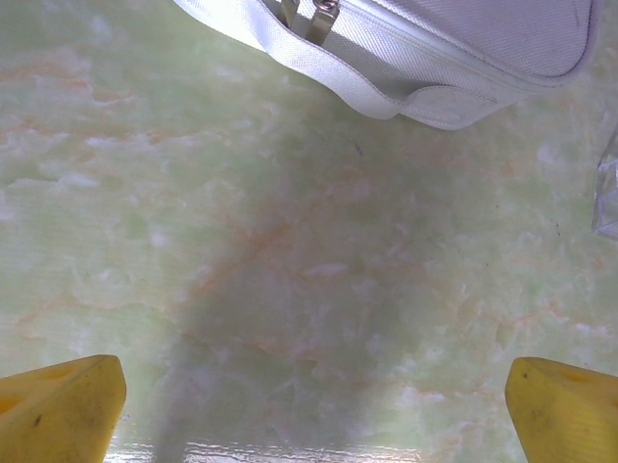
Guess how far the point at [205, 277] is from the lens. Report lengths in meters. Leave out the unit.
0.236
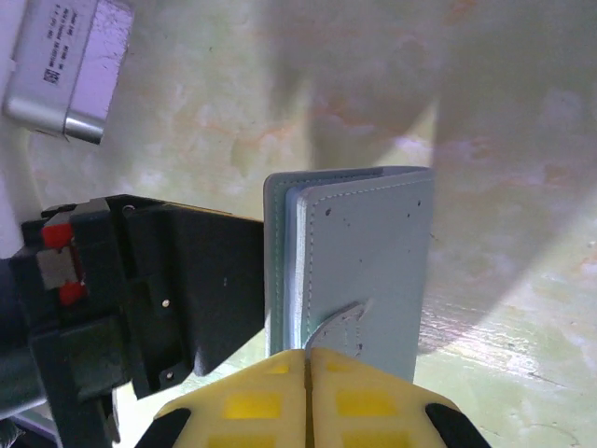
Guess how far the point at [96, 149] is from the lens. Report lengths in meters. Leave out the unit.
0.225
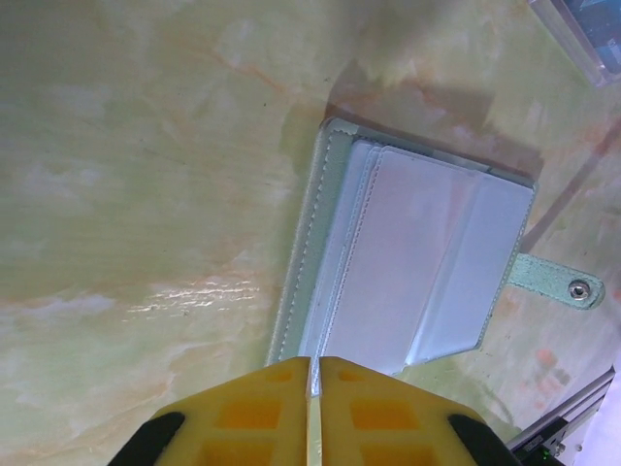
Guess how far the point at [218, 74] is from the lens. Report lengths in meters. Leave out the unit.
0.095
